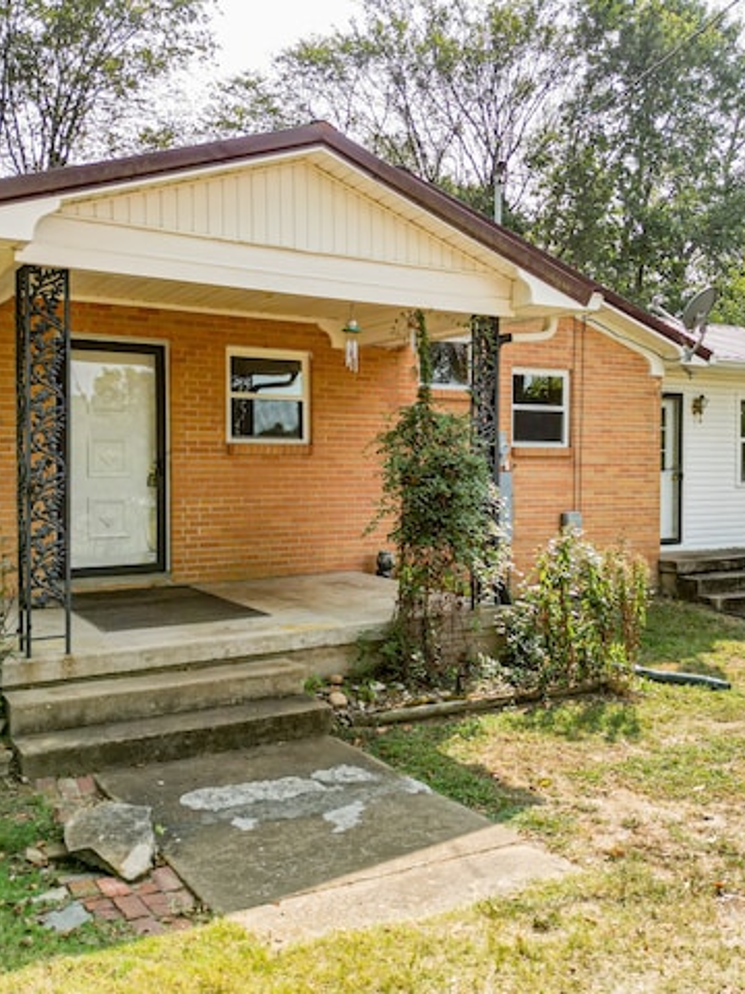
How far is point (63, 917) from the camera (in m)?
3.31
